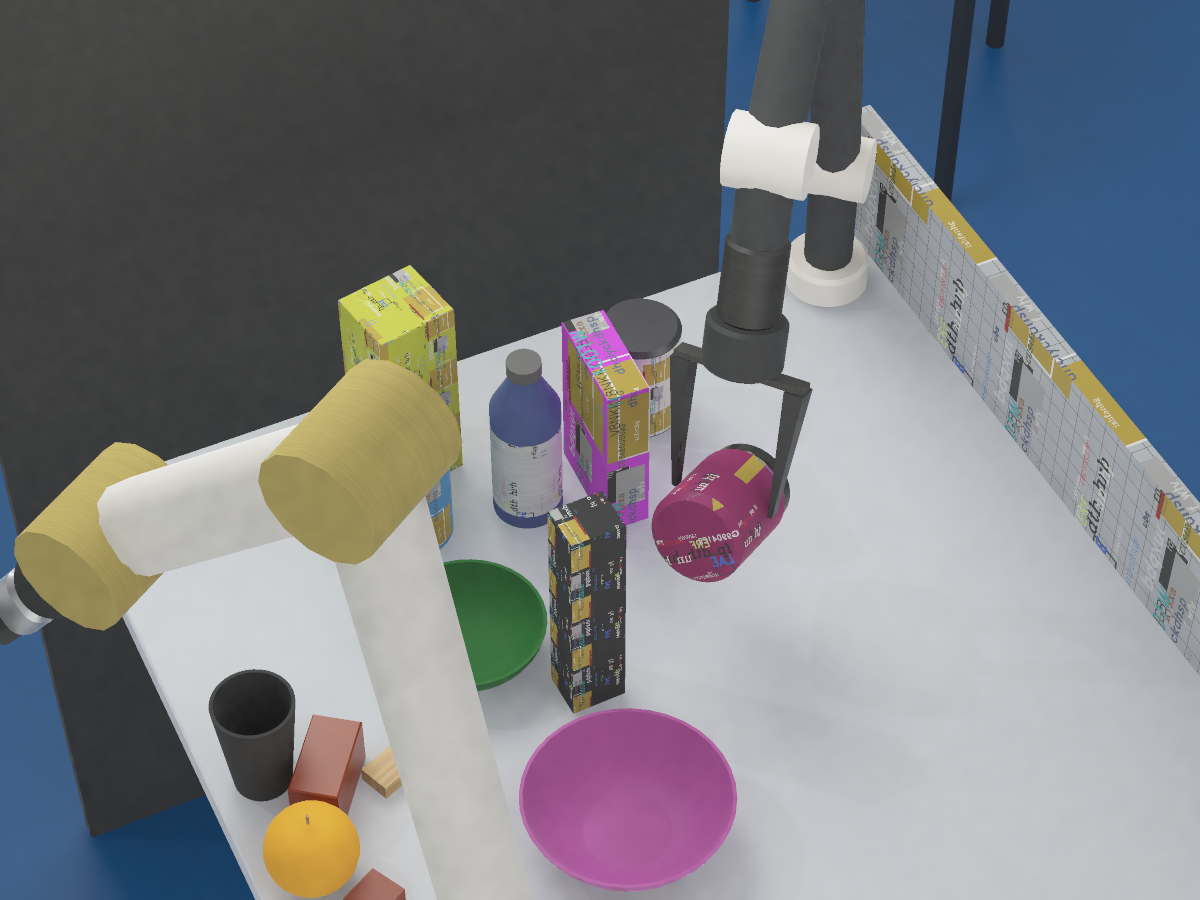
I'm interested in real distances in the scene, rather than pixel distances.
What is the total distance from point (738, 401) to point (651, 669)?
0.32 m

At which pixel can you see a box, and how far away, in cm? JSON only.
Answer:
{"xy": [606, 415], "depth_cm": 233.8}

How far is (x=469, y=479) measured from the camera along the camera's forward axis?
97.86 inches

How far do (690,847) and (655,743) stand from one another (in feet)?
0.31

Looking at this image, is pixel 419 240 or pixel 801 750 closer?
pixel 801 750

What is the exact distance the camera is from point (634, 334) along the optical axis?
2.45 metres

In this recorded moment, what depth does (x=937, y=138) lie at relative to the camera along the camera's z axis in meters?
4.14

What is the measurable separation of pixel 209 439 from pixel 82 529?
122.9 centimetres

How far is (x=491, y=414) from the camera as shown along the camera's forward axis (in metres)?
2.37

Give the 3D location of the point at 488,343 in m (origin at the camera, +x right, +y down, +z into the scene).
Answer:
(-0.120, -0.114, 3.030)

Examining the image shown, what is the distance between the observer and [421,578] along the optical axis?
5.378 feet

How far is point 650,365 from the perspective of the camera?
244.5cm

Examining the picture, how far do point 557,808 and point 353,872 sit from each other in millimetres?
171

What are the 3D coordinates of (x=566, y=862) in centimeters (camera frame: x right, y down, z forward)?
(-2.6, 32.0, 219.2)

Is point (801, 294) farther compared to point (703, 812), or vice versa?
point (801, 294)

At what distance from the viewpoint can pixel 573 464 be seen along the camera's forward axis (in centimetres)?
248.5

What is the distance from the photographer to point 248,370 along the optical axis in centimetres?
289.4
